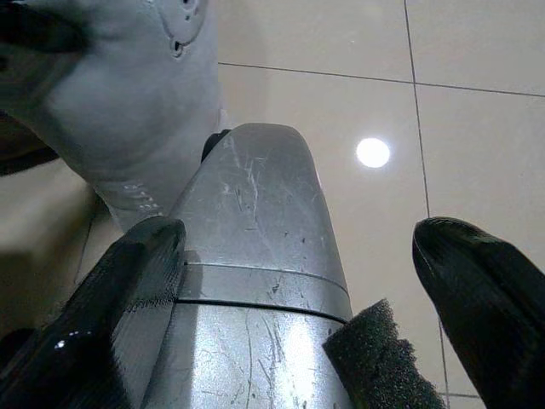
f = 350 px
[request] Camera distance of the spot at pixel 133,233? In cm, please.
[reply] Roughly 8.5 cm.
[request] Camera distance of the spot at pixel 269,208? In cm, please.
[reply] Roughly 14.7 cm.
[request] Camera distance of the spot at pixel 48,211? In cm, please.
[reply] Roughly 54.6 cm.
